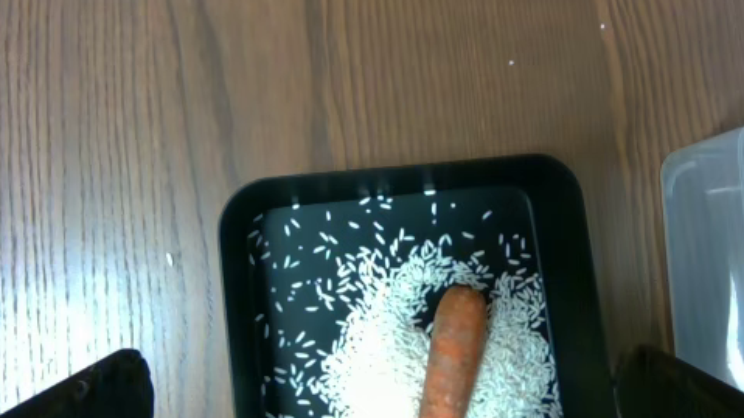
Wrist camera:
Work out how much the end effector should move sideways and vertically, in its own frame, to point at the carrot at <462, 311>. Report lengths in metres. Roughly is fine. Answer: 0.04 m to the right / 0.10 m down
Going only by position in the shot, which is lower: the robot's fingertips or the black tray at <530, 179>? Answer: the robot's fingertips
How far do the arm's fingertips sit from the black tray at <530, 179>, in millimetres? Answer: about 221 mm
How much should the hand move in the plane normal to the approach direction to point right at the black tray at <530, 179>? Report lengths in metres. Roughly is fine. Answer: 0.09 m to the right / 0.05 m down
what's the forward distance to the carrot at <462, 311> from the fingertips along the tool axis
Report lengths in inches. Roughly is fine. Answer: about 6 in
